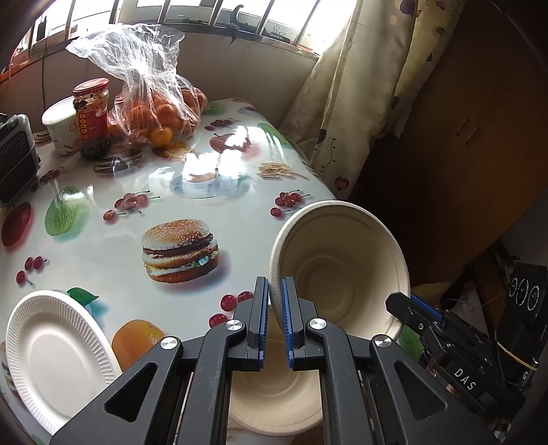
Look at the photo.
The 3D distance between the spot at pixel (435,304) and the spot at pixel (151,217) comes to 43 in.
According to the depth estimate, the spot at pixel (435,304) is 29 in from the camera.
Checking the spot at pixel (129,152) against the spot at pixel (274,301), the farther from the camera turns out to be the spot at pixel (129,152).
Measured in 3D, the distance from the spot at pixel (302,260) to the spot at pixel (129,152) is 13 in.
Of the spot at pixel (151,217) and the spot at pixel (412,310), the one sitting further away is the spot at pixel (151,217).
